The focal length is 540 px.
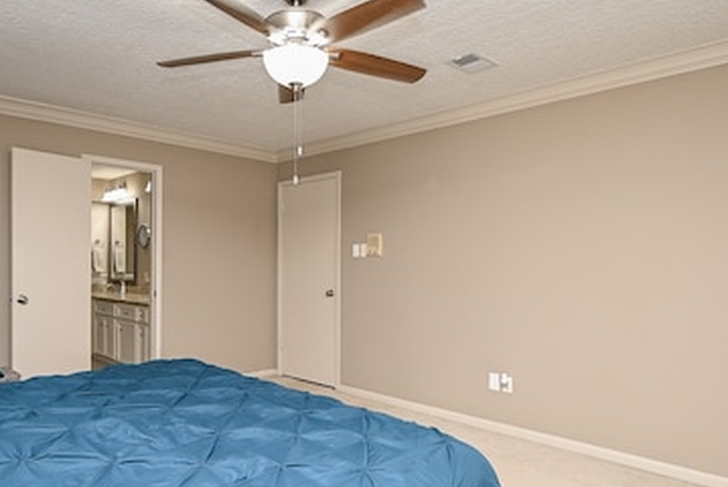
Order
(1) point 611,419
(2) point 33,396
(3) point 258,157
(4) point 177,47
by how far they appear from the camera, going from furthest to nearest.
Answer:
(3) point 258,157
(1) point 611,419
(4) point 177,47
(2) point 33,396

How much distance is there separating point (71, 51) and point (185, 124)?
5.26ft

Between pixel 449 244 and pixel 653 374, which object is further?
pixel 449 244

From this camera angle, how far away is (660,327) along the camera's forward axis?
11.5 ft

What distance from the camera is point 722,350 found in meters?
3.29

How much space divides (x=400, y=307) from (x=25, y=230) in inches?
122

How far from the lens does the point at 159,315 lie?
190 inches

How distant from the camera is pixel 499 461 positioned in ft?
11.5

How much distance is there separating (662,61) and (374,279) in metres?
2.63

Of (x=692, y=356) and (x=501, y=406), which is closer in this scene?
(x=692, y=356)

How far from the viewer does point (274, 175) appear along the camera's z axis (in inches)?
232

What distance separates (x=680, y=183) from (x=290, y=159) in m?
3.51

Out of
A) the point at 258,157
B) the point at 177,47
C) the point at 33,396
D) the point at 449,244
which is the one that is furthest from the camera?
the point at 258,157

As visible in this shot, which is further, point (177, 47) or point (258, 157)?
point (258, 157)

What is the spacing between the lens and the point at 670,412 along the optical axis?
3.43 metres

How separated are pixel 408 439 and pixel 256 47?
7.83 feet

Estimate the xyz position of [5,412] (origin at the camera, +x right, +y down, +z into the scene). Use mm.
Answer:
(-1339, 630, 1847)

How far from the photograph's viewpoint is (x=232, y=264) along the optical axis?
543 centimetres

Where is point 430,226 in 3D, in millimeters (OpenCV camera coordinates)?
(522, -129, 4605)

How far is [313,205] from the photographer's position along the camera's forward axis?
5501mm

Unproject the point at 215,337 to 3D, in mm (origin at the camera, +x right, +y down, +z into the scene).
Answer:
(-1500, 949, 5246)

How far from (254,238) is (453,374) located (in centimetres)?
250

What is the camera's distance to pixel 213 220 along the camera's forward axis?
17.4 feet
